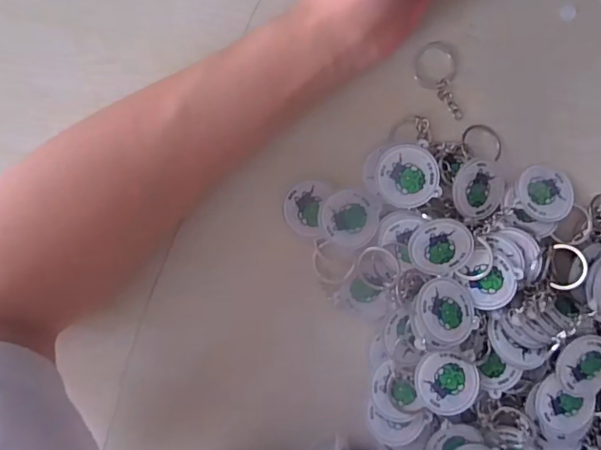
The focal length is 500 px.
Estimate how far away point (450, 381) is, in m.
0.264
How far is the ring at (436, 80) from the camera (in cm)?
27.9
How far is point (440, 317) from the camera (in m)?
0.262
